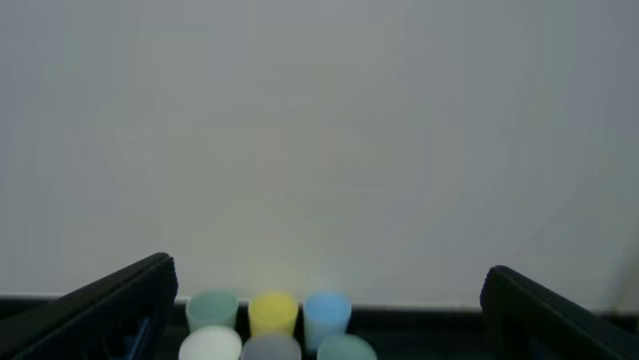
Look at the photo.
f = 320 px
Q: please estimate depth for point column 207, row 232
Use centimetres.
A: 50.3 centimeters
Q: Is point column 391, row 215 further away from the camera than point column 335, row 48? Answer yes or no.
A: Yes
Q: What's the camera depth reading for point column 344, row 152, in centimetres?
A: 48.0 centimeters
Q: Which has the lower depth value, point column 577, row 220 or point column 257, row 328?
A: Point column 257, row 328
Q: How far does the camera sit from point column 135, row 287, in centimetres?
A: 8.3 centimeters
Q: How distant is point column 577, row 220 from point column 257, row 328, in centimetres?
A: 55.7 centimeters
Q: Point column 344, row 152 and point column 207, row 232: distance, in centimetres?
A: 24.5 centimeters
